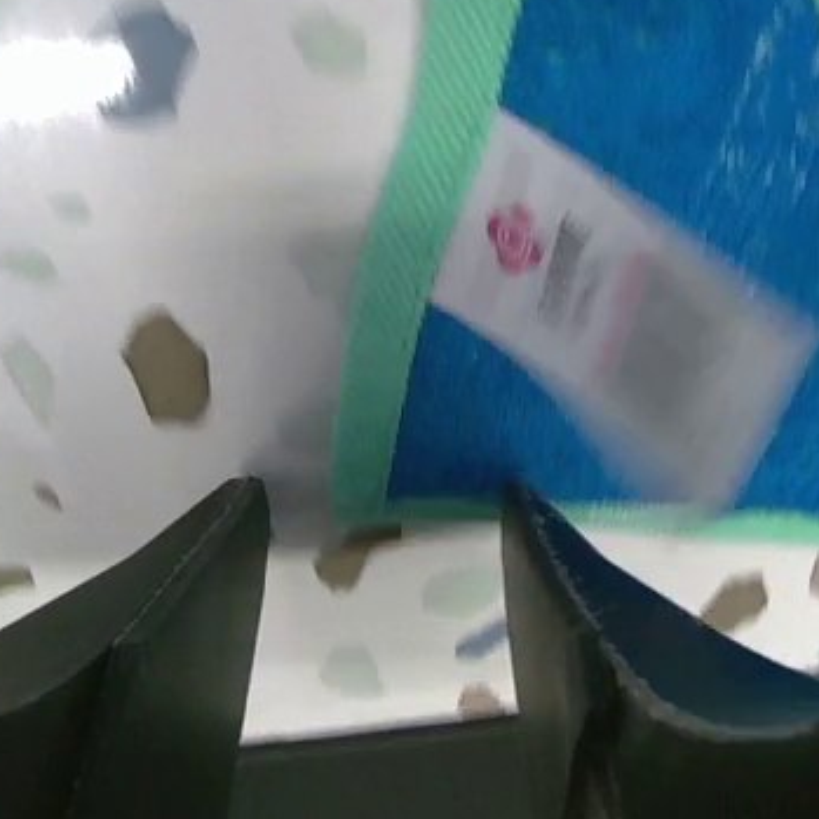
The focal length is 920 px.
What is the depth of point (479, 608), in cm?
17.0
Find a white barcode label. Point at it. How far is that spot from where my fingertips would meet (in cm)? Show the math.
Where the fingertips would meet: at (379, 499), depth ≈ 14.8 cm
White barcode label: at (667, 353), depth ≈ 14.3 cm
Forward = object depth - fingertip depth = 14.3 - 14.8 = -0.5 cm
Right of the fingertips ≈ 4.5 cm
Down from the fingertips ≈ -2.4 cm
Straight-line distance = √(forward² + right² + down²) = √((-0.5)² + 4.5² + (-2.4)²) = 5.1 cm
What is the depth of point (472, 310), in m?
0.14
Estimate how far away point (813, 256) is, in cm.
13.6
